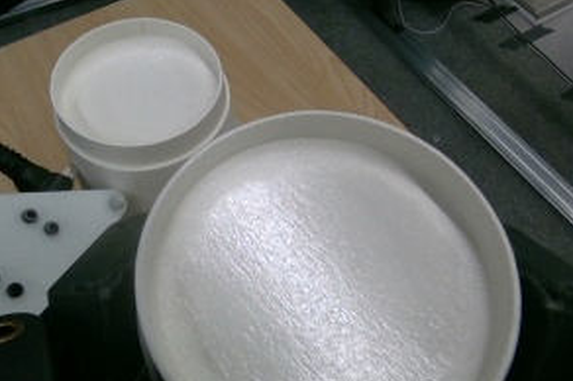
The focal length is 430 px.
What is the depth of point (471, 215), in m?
0.080
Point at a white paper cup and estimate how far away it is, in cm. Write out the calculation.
Pixel: (140, 83)
Endpoints: (73, 161), (202, 38)
Span in pixels = sqrt((202 - 73)^2 + (161 - 38)^2) = 178 px
Physical span: about 6.7 cm
Depth = focal length * physical span / span in pixels = 430 * 6.7 / 178 = 16.2 cm
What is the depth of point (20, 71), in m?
0.460
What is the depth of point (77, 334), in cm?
6.7
